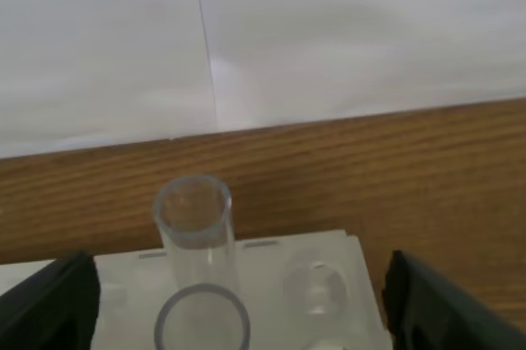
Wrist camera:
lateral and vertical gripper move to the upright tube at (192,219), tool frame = Left: 2.9 cm; down: 7.2 cm.
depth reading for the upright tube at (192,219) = 23.3 cm.
